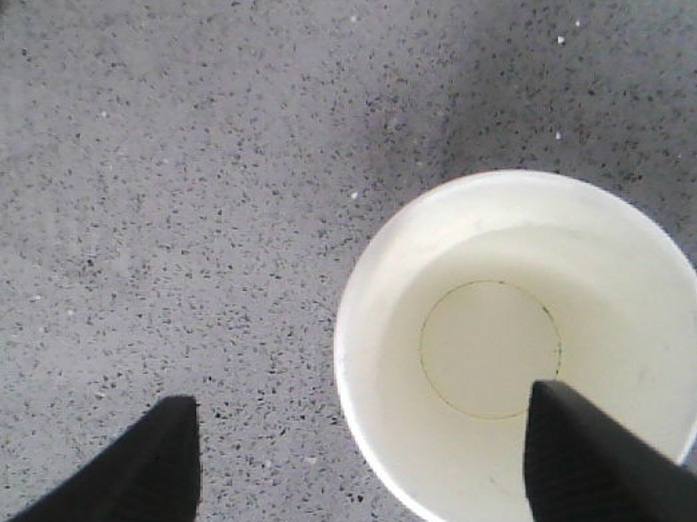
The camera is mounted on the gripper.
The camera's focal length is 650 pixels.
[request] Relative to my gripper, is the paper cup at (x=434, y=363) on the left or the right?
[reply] Right.
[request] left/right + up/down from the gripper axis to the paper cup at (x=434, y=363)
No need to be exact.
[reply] Right 1 in / down 3 in.
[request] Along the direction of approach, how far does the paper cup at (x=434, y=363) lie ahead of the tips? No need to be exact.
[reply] 6 in.
